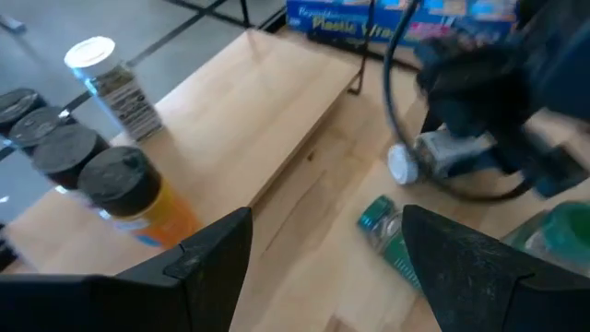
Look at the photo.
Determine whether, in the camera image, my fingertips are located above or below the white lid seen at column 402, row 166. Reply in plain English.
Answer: In the camera image, the fingertips are below the white lid seen at column 402, row 166.
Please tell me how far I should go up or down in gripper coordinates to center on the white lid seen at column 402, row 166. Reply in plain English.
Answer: The up/down move of the end effector in its own frame that lines it up with the white lid seen at column 402, row 166 is 5.0 cm down.
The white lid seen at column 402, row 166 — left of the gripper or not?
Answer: no
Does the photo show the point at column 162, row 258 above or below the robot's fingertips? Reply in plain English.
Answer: In the photo, the point at column 162, row 258 is below the robot's fingertips.
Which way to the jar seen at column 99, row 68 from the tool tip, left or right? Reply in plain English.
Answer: To grasp the jar seen at column 99, row 68, the jaws have to slide left.
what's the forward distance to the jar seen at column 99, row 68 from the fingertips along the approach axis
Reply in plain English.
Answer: Along the gripper's pointing direction, the jar seen at column 99, row 68 lies ahead of the fingertips by 18.6 cm.
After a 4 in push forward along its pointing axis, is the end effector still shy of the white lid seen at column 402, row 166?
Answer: yes
